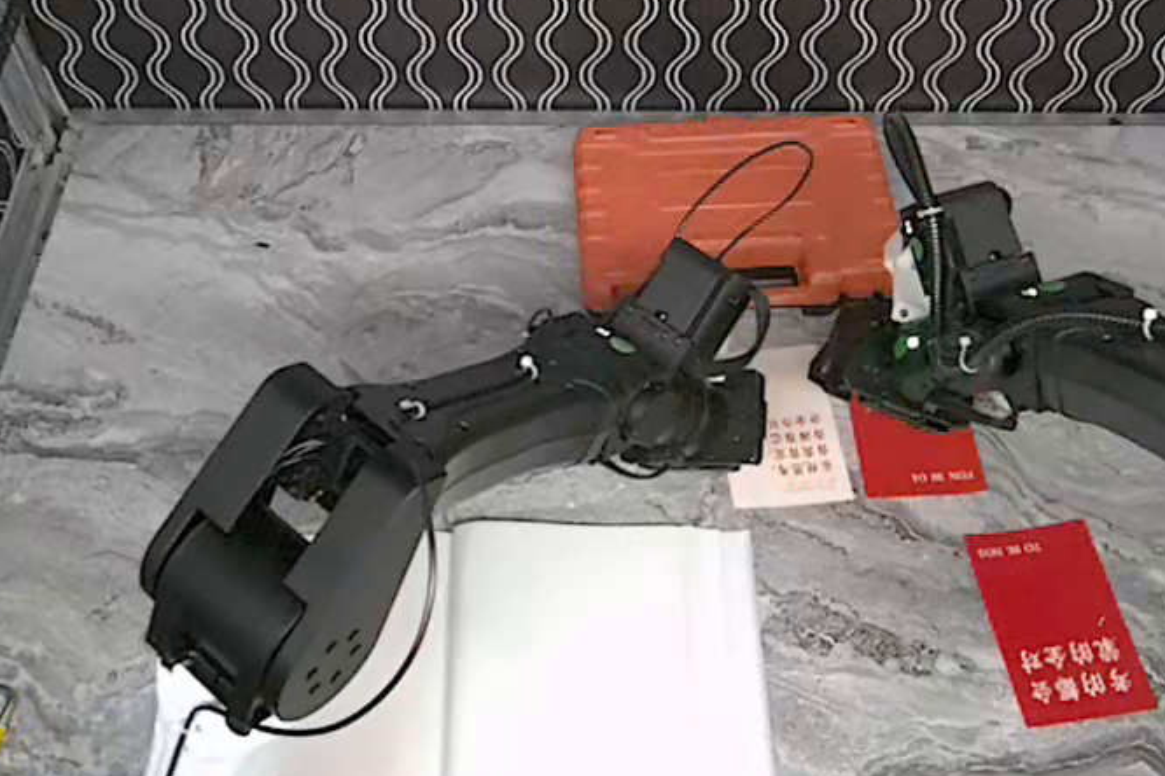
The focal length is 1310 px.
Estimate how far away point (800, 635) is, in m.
0.919
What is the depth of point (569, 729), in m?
0.862
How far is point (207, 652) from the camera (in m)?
0.552
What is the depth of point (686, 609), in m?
0.920
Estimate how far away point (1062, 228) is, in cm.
116.5
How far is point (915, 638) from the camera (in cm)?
91.8
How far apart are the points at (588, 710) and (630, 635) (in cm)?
6.0
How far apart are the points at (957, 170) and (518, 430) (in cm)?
69.8
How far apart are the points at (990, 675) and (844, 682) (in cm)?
10.3
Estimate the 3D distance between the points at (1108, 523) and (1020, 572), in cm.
8.2
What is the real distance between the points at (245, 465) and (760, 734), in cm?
46.5
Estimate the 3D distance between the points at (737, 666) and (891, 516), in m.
0.171
